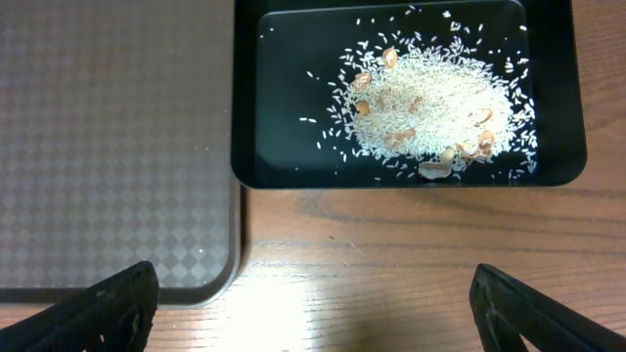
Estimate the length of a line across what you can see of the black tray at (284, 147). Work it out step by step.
Physical size ~ 27.2 cm
Edges: (233, 94), (579, 94)
Size in pixels = 579 - 233 = 346 px
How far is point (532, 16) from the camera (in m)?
0.28
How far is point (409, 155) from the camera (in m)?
0.28
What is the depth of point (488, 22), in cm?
28.8
